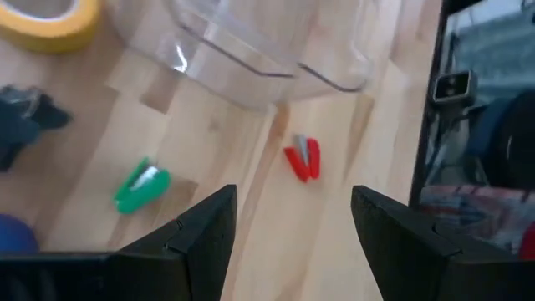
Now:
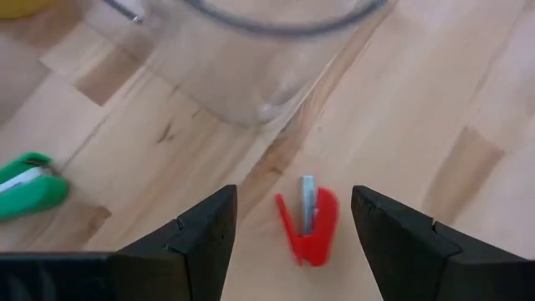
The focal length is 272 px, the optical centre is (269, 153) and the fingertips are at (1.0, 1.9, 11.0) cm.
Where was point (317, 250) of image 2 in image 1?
[314, 171]
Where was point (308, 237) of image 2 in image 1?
[307, 166]
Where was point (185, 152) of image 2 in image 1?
[228, 135]
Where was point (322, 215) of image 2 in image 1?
[312, 152]
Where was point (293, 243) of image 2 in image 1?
[298, 172]
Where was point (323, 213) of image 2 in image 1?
[312, 151]
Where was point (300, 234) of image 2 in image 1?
[303, 165]
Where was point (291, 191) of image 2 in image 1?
[291, 143]
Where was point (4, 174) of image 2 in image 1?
[135, 175]
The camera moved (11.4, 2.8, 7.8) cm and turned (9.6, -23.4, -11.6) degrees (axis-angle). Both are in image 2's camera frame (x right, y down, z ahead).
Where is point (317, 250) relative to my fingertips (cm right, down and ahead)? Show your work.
In image 1: (314, 171)
Lens distortion: small
Without the rotation = (314, 171) rotated by (-9.6, 23.4, 11.6) degrees = (436, 249)
Shift in x = 436 - 317 = 119 px
Pixels from centre = 436 - 269 = 167 px
Depth = (focal length × move right - pixels from centre × move ahead) / shift = (272 × 11.4 - 167 × 7.8) / 119 = (3100.8 - 1302.6) / 119 = 1798.2 / 119 = 15.1 cm
Right of the camera = (x - centre x) × depth / focal length = (317 - 269) × 15.1 / 272 = 2.7 cm
Down from the camera = (y - centre y) × depth / focal length = (250 - 153) × 15.1 / 272 = 5.4 cm
Offset = (right, down, depth) - fingertips = (2.7, 5.4, 15.1) - (1.0, 1.9, 11.0) = (1.7, 3.5, 4.1) cm
Between the fingers? no
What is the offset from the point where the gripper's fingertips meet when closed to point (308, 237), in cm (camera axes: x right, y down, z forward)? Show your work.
In image 1: (307, 166)
Lens distortion: small
Without the rotation = (307, 166) rotated by (-9.6, 23.4, 11.6) degrees = (428, 240)
Shift in x = 428 - 308 = 120 px
Pixels from centre = 428 - 269 = 159 px
Depth = (focal length × move right - pixels from centre × move ahead) / shift = (272 × 11.4 - 159 × 7.8) / 120 = (3100.8 - 1240.2) / 120 = 1860.6 / 120 = 15.5 cm
Right of the camera = (x - centre x) × depth / focal length = (308 - 269) × 15.5 / 272 = 2.2 cm
Down from the camera = (y - centre y) × depth / focal length = (237 - 153) × 15.5 / 272 = 4.8 cm
Offset = (right, down, depth) - fingertips = (2.2, 4.8, 15.5) - (1.0, 1.9, 11.0) = (1.2, 2.9, 4.5) cm
Between the fingers? no
